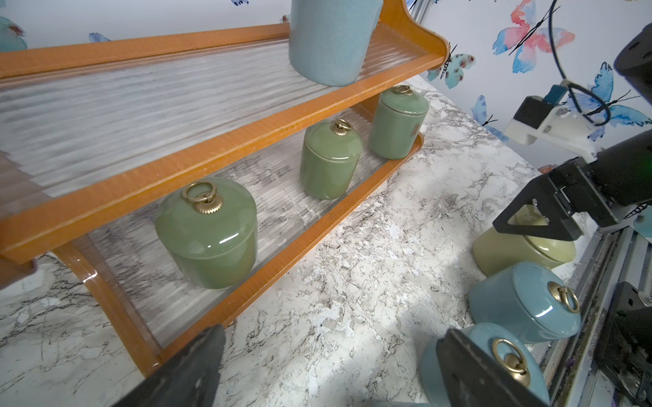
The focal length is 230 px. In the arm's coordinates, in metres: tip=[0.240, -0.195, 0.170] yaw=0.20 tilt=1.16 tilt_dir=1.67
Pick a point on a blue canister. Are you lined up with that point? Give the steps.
Blue canister: pixel (329, 42)
Where the gripper would land, going straight down: (291, 374)
Error right in the image ≈ -0.007 m (measured in the arm's xy plane; from this camera angle, the point appears right of the landing spot)
Error up in the image ≈ 0.204 m
Image right, in the arm's axes = (cos(yaw), sin(yaw)) = (cos(0.20), sin(0.20)) = (0.980, 0.199)
Image up, in the arm's axes = (-sin(yaw), cos(yaw)) = (-0.199, 0.980)
Move = error right * image right + error up * image up = -0.007 * (0.980, 0.199) + 0.204 * (-0.199, 0.980) = (-0.047, 0.199) m
Target = tip + move = (0.240, -0.195) + (-0.047, 0.199) = (0.193, 0.004) m
Distance to move = sqrt((-0.047)^2 + 0.199^2) = 0.204 m
Lined up (within 0.02 m)? 0.204 >= 0.02, so no
